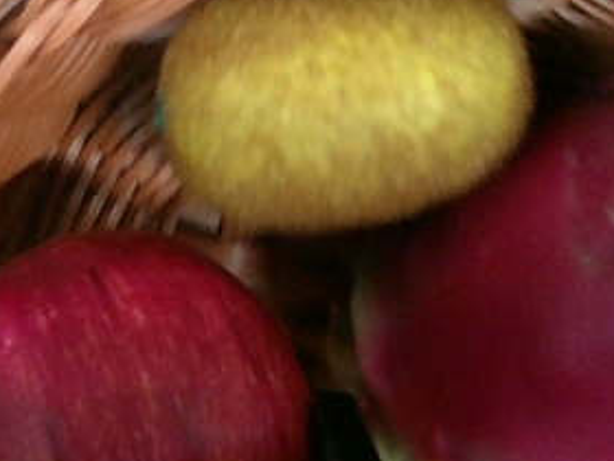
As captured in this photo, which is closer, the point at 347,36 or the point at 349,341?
the point at 347,36

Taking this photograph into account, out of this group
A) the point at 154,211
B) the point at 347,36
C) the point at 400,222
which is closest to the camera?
the point at 347,36

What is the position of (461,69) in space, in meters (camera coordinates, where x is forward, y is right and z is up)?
(0.143, 0.025, 0.027)

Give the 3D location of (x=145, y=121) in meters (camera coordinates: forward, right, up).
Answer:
(0.176, -0.034, 0.023)

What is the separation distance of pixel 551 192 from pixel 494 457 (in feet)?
0.149

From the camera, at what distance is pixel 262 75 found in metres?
0.136

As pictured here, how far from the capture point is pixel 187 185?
15.1 cm

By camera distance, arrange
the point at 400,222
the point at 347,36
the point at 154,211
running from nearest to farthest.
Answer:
the point at 347,36 < the point at 400,222 < the point at 154,211

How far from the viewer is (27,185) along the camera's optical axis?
0.548 feet

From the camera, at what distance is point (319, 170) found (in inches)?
5.56

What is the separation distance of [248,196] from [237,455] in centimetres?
4.2

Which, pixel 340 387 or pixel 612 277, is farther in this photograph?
pixel 340 387

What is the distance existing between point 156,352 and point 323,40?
5.7 cm

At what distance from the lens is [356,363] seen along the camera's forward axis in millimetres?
194

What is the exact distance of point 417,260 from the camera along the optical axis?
16.4 cm

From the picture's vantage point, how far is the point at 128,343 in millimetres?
136

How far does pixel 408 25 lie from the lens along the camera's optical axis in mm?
140

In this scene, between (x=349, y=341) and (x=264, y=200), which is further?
(x=349, y=341)

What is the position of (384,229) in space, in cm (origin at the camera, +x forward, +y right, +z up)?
(17.6, 1.5, 0.1)

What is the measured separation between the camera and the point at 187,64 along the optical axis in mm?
140

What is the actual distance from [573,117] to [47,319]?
97 millimetres

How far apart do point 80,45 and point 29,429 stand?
0.061 metres

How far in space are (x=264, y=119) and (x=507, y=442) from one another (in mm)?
67
